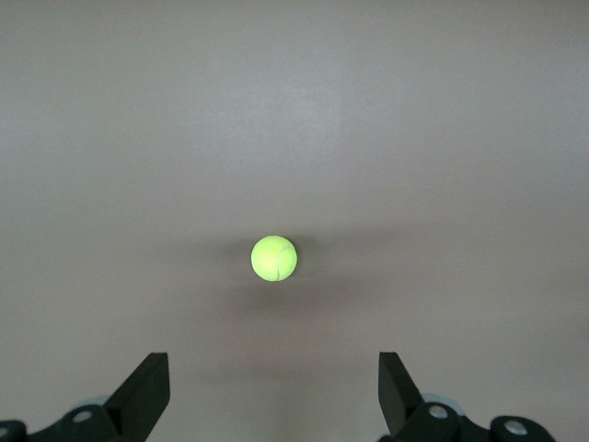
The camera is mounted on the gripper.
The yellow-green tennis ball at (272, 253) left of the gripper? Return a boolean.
True
